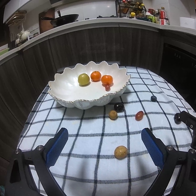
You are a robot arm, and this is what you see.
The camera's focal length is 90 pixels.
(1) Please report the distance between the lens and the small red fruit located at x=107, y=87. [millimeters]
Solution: About 320 millimeters.
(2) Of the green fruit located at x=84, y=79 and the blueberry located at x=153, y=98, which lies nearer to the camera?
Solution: The blueberry is in front.
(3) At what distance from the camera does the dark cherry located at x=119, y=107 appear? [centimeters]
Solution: 24.5 centimeters from the camera.
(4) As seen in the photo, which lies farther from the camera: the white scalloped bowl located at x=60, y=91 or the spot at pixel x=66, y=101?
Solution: The white scalloped bowl located at x=60, y=91 is further away.
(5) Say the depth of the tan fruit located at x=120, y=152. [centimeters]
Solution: 14.5 centimeters.
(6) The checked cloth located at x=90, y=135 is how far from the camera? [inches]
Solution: About 8.1 inches.
